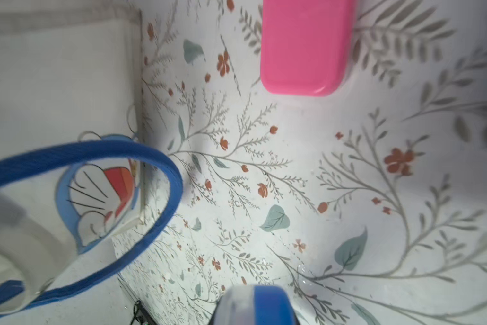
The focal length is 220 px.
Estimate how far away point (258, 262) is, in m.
0.20
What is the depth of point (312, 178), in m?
0.14
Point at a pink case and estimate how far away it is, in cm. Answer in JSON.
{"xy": [307, 24], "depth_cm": 10.7}
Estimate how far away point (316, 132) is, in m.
0.14
